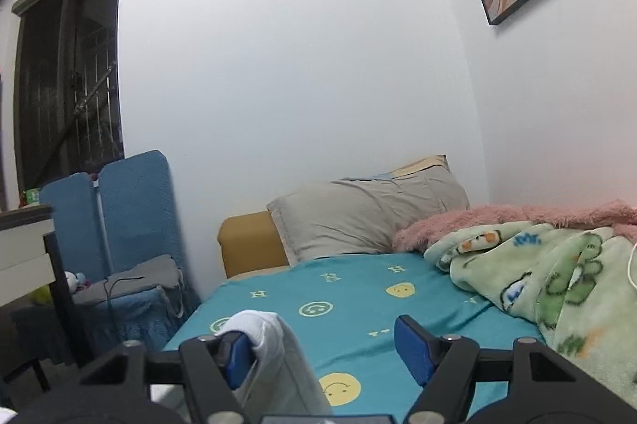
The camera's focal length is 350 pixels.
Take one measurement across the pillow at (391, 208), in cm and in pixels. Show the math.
Actual span: about 68.6 cm
Endpoints: (279, 235), (465, 191)
Span in the image = sqrt((465 - 279)^2 + (235 - 191)^2) = 191 px
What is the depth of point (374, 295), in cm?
76.8
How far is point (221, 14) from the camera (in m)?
1.18
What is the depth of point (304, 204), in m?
1.15
